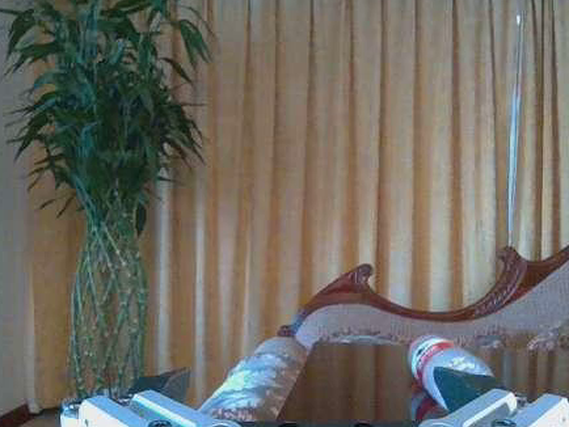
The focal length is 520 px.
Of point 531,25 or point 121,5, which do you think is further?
point 531,25

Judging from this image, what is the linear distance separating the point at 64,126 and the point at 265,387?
49.28 inches

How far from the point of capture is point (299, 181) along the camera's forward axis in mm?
2645

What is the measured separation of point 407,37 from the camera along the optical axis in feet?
8.592

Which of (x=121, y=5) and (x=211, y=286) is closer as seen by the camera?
(x=121, y=5)

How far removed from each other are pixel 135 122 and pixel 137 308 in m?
0.782

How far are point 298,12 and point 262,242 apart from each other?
3.890 feet

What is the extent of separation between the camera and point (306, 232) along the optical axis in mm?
2625

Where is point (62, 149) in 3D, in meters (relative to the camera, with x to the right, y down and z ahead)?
(-0.853, -0.241, 2.005)

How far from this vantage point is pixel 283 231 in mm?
2642

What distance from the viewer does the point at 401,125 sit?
259.2 centimetres

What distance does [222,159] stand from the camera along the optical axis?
2.705 meters

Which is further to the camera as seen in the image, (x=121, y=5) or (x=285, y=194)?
(x=285, y=194)

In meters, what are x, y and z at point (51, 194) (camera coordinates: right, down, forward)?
(-1.256, -0.099, 2.798)

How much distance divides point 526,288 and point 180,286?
1654 millimetres

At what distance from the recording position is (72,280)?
273.0 centimetres

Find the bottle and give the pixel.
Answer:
[446,362]

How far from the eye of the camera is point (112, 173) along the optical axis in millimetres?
2005
